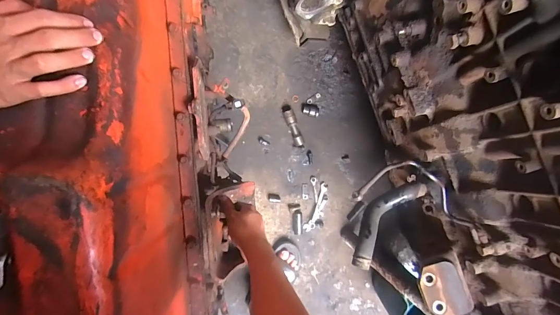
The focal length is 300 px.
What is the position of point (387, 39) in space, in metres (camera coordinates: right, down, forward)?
(0.262, -0.286, 0.719)

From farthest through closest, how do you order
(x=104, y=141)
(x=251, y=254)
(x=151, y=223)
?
(x=251, y=254), (x=151, y=223), (x=104, y=141)

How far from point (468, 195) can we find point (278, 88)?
0.674 m

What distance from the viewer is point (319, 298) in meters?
1.120

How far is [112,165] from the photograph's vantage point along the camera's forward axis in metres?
0.317

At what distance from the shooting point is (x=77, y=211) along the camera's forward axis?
0.904ft

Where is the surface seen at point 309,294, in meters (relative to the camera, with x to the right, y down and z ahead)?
(0.113, 0.518, 1.116)

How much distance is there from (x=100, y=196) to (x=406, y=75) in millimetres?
644

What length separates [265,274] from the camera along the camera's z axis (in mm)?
424

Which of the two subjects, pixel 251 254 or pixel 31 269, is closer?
pixel 31 269

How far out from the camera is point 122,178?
12.86 inches

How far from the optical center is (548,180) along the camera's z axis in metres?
0.472

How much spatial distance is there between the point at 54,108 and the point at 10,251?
156mm

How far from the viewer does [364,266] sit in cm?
65.7

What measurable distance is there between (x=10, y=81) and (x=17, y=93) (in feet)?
0.043

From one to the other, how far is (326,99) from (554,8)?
728 millimetres

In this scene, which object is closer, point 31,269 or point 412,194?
point 31,269

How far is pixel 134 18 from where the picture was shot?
38.5 cm

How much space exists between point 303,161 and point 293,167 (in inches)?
1.61

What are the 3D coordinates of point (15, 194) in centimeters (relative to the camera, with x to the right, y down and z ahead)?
(-24.4, 3.4, 27.3)

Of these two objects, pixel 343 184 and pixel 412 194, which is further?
pixel 343 184

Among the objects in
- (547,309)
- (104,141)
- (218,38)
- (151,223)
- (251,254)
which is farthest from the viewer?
(218,38)

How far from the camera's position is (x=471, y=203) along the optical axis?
63.3 centimetres
